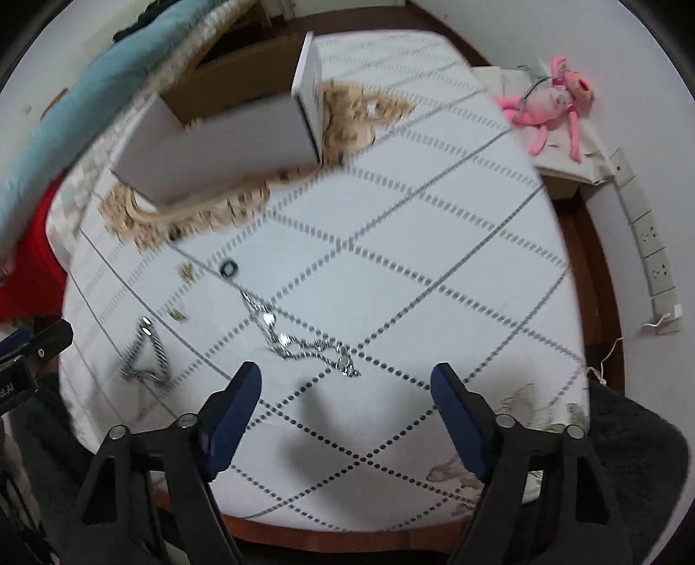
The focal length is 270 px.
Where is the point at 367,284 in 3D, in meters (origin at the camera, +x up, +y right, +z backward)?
(0.007, 0.014, -0.163)

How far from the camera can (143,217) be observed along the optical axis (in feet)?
0.69

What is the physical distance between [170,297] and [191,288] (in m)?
0.02

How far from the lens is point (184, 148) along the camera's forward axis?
0.15 metres

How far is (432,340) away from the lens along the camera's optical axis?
149 millimetres

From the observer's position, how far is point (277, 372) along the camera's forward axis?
0.517ft

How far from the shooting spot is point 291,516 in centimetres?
13.2

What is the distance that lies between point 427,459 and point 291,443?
83 millimetres

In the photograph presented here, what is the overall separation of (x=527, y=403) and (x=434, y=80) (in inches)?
12.01

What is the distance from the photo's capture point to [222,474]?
0.475 feet

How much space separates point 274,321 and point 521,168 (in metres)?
0.23

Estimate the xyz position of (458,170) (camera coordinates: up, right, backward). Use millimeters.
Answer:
(94, 85, -173)

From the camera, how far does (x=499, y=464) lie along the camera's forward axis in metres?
0.05

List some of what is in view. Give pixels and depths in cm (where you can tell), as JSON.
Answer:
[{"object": "pink plush toy", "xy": [552, 104]}, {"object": "dark ring", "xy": [228, 267]}, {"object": "white cardboard box", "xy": [226, 144], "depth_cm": 15.6}, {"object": "thick silver chain", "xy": [146, 352]}, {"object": "dark fluffy rug", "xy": [630, 456]}, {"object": "thinner silver necklace", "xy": [304, 343]}]

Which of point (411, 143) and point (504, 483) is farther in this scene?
point (411, 143)

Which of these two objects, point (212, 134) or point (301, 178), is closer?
point (212, 134)

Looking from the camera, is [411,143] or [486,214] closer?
[486,214]

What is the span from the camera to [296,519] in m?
0.13
